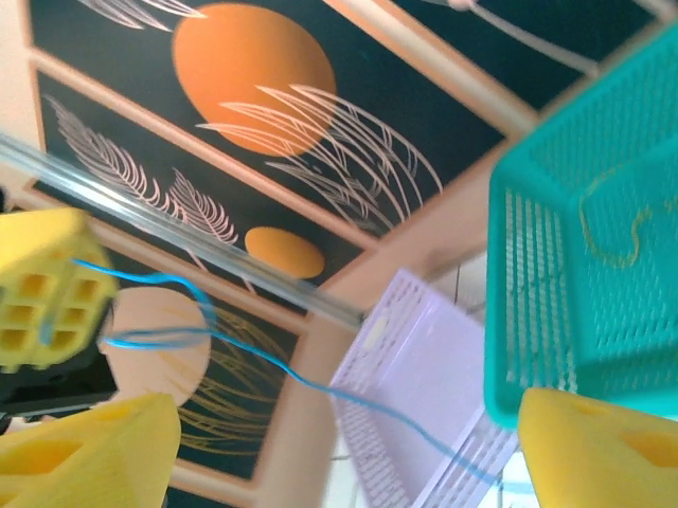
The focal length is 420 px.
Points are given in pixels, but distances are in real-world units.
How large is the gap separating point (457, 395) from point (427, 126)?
14.18 inches

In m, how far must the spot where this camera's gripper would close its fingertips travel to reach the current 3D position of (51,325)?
0.136

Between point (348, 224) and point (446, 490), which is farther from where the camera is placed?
point (348, 224)

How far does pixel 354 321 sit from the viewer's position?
3.295ft

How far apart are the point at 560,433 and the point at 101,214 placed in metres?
0.930

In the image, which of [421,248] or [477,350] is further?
[421,248]

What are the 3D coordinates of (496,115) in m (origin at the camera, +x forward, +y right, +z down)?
(0.512, 0.194, -0.175)

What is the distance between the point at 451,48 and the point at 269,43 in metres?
0.217

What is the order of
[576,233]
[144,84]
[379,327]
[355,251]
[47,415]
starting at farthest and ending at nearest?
[355,251], [379,327], [144,84], [576,233], [47,415]

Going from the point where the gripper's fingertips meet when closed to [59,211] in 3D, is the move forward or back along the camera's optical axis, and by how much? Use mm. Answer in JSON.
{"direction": "forward", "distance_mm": 69}

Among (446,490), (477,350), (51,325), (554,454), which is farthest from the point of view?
(477,350)

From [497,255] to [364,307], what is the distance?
0.557 metres

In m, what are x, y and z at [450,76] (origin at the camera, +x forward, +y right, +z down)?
(0.486, 0.131, -0.212)

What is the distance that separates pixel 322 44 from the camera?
493 mm

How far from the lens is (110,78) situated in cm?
61.2

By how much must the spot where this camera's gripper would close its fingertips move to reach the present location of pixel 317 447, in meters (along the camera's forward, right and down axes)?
(0.758, -0.046, 0.351)

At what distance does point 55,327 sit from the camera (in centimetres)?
16.6

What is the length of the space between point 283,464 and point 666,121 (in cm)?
80.4

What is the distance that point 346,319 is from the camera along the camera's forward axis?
1.000 m

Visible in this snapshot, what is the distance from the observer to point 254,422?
0.823 meters

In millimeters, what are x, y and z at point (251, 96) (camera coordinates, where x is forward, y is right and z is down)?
(579, -121, -224)

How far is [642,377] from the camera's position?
0.365 metres

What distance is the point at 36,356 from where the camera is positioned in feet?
0.540

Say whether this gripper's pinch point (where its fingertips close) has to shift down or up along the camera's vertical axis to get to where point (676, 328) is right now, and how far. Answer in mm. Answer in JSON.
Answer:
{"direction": "down", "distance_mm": 27}

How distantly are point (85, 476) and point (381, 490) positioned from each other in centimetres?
53.8

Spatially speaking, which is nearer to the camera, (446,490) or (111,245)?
(446,490)

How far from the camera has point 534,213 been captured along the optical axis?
51.4 centimetres
